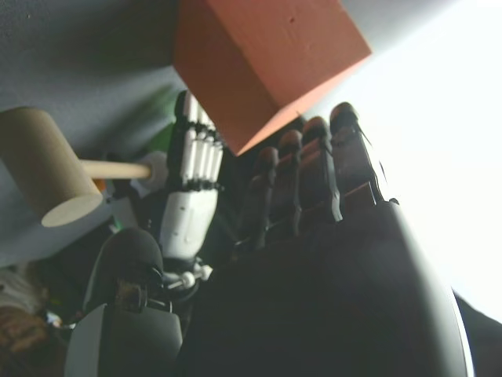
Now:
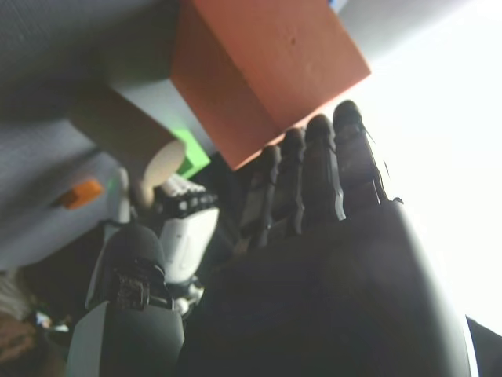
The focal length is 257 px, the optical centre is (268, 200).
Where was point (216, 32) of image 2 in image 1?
[215, 12]
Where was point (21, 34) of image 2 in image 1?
[25, 13]
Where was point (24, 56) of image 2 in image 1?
[28, 37]
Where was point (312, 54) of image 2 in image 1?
[312, 33]
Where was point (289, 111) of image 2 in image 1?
[288, 90]
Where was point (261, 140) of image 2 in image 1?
[262, 120]
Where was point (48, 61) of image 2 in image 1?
[51, 43]
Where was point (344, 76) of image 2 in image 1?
[345, 55]
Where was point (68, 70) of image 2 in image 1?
[71, 53]
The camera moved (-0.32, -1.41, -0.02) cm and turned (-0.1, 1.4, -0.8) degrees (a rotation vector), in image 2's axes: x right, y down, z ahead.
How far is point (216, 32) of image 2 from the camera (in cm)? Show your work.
Same point in image 1: (215, 12)
Lens distortion: small
Without the rotation = (215, 12) rotated by (0.1, -1.4, 0.8) degrees = (211, 10)
Disparity in y = 10 - 32 = -22 px
Pixels from centre = 10 - 200 = -190 px
Depth = (focal length · move down - pixels from centre · move ahead) / disparity = (257 · (-1.41) - (-190) · (-0.02)) / (-22) = (-362.37 - 3.8) / (-22) = -366.17 / (-22) = 16.6 cm
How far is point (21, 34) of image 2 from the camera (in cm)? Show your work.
Same point in image 1: (25, 13)
Lens distortion: too large to triangulate
Estimated depth ≈ 11.4 cm
